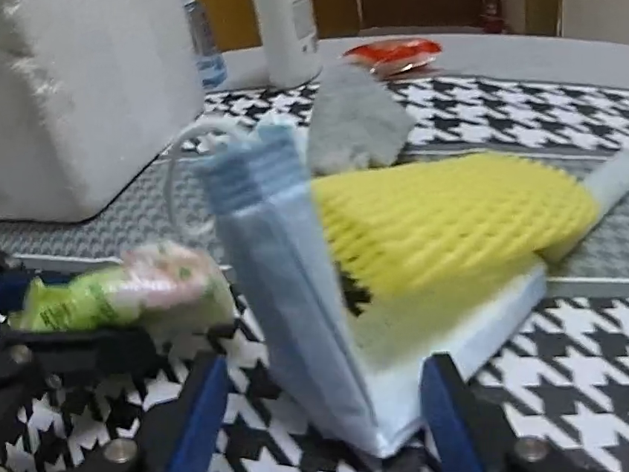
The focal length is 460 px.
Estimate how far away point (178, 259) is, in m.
0.146
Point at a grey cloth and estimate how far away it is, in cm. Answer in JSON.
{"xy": [361, 125], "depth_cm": 21.5}
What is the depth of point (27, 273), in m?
0.144
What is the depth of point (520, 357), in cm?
14.2
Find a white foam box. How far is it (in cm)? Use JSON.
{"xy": [56, 79], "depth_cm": 20.7}
